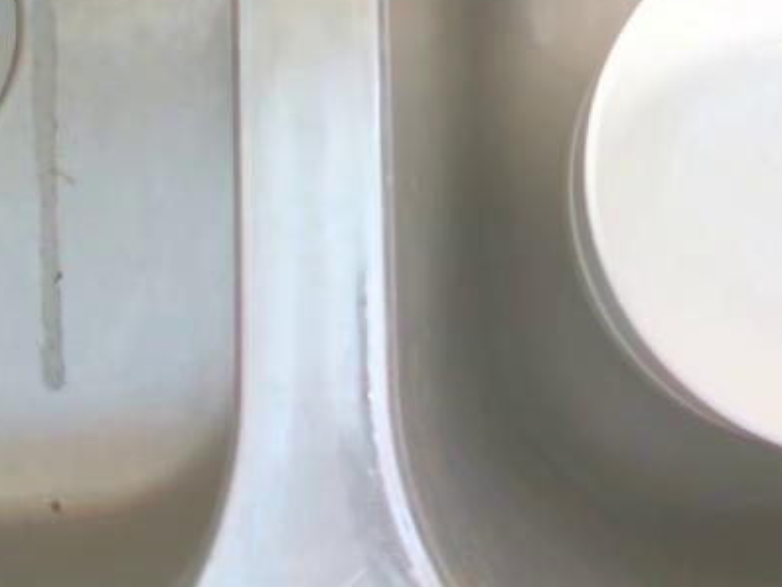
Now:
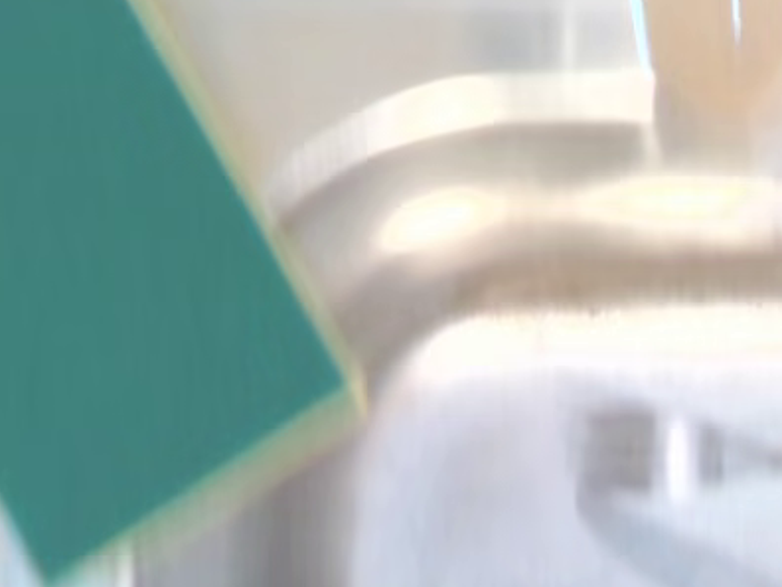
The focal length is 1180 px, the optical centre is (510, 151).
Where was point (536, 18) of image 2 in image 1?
out of view
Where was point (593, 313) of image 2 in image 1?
out of view
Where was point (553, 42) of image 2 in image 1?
out of view
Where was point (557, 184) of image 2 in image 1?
out of view
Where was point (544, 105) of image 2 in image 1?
out of view
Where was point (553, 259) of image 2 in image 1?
out of view
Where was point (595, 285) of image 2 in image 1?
out of view
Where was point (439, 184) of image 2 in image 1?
out of view
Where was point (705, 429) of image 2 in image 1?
out of view
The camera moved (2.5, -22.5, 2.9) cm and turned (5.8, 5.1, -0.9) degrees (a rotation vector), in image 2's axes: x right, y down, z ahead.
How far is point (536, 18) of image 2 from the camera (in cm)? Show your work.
In image 1: out of view, so can't triangulate
Estimated depth ≈ 44.0 cm
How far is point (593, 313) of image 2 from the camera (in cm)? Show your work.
In image 1: out of view, so can't triangulate
Estimated depth ≈ 42.4 cm
